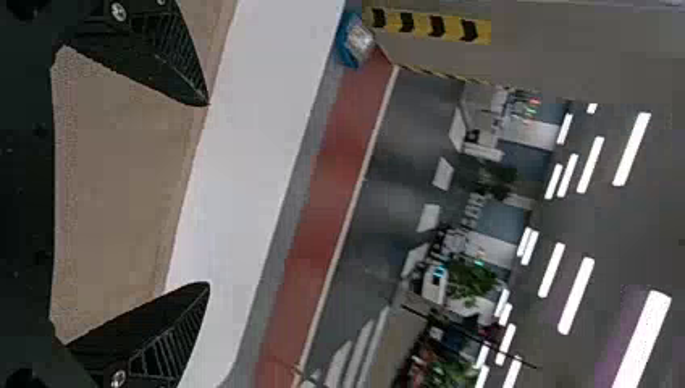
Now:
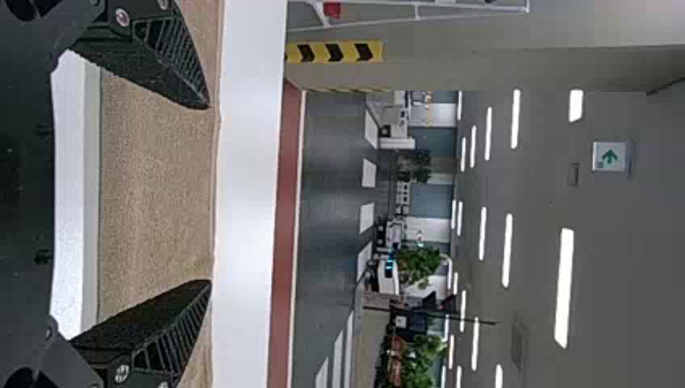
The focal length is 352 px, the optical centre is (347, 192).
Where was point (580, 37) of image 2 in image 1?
out of view
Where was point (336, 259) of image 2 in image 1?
[385, 249]
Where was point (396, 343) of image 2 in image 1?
[425, 352]
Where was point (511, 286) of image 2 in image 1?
[570, 335]
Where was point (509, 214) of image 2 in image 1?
[589, 258]
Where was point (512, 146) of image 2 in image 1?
[616, 183]
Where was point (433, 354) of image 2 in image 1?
[460, 377]
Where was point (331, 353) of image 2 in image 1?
[356, 337]
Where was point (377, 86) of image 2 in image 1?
[476, 76]
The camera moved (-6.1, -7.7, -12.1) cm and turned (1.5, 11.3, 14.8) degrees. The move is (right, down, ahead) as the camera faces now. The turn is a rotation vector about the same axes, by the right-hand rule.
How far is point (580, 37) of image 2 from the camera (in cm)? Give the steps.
In image 1: out of view, so can't triangulate
Estimated depth: about 191.9 cm
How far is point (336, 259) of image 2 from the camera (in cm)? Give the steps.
In image 1: (385, 249)
Lens distortion: small
Without the rotation = (385, 249) rotated by (-1.5, -11.3, -14.8) degrees = (331, 255)
Shift in x = 331 - 336 = -5 px, too small to triangulate
Estimated depth: about 499.5 cm
